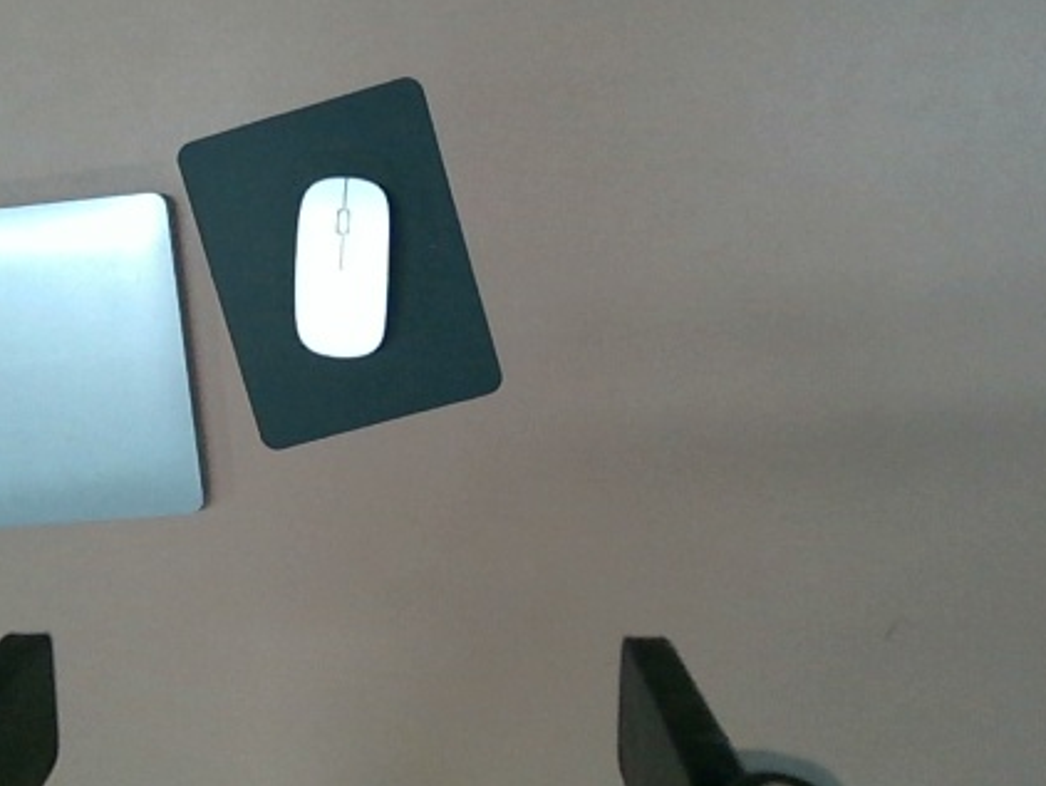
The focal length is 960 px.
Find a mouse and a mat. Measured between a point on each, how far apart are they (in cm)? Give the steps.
Mouse: pixel (343, 266), depth ~ 59.9 cm
Mat: pixel (415, 385), depth ~ 62.8 cm
Offset in the image plane ~ 8.8 cm
Depth offset = 62.8 - 59.9 = 2.9 cm
Distance = sqrt(offset in the image plane**2 + depth offset**2) = sqrt(8.8**2 + 2.9**2) = 9.3 cm
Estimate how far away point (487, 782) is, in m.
0.657
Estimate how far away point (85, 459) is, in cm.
63.6
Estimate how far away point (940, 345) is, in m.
0.607
